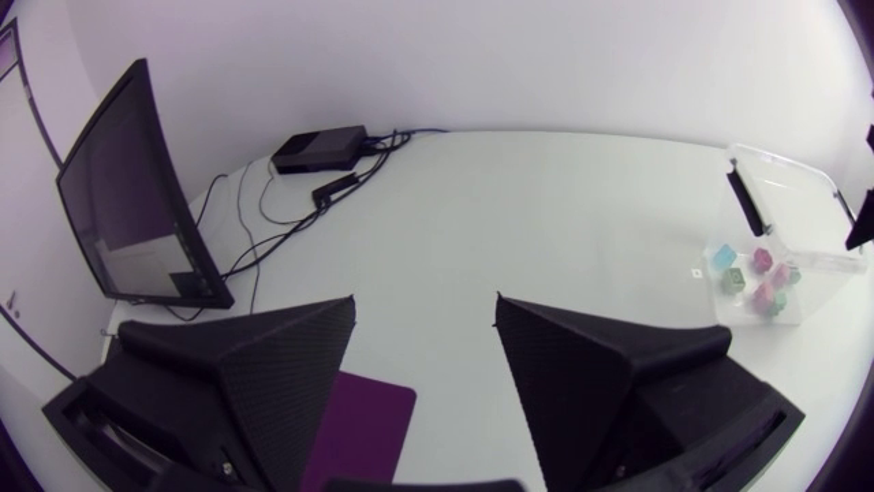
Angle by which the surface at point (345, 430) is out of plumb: 90°
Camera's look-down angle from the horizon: 48°
